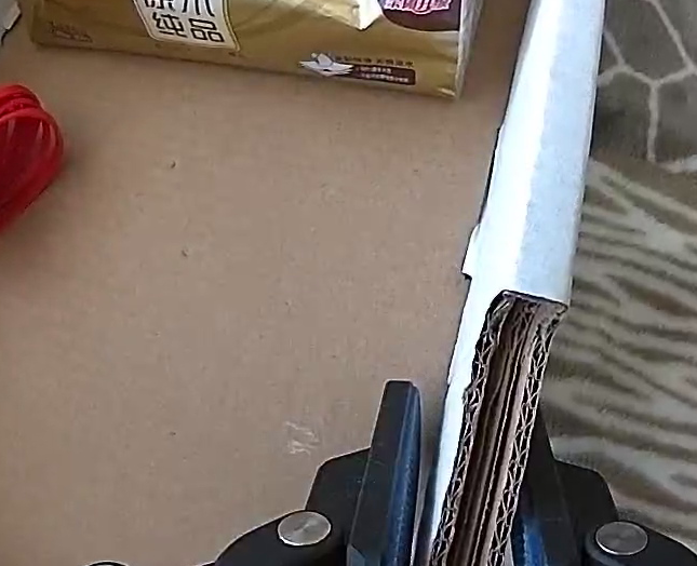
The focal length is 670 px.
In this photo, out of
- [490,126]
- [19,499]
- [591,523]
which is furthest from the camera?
[490,126]

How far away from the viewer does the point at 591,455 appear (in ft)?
0.441

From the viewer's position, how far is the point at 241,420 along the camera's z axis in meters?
0.138

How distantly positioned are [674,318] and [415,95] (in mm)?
85

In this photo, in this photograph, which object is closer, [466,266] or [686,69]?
[466,266]

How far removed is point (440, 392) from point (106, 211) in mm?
92

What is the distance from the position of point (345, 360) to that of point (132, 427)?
0.050 meters

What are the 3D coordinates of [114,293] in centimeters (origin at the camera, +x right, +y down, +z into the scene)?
(-5.6, 0.3, 15.1)

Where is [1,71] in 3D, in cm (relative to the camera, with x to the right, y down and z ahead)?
(-11.1, -6.2, 18.0)

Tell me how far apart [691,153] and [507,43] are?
0.193ft

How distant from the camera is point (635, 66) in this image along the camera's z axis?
0.560 ft

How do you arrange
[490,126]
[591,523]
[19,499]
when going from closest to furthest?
[591,523] < [19,499] < [490,126]

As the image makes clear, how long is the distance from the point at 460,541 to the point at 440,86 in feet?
0.363

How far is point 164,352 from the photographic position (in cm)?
14.5

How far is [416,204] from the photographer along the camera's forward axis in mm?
152

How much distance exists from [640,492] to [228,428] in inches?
3.53

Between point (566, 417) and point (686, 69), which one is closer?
point (566, 417)

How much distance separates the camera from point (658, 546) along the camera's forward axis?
71mm

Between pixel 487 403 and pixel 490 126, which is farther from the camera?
pixel 490 126

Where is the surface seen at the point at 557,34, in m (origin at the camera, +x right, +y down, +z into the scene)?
(0.032, -0.039, 0.096)

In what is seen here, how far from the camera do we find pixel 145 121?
0.166 meters

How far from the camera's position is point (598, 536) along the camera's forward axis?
0.075m

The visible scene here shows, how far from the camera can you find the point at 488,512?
0.271 ft
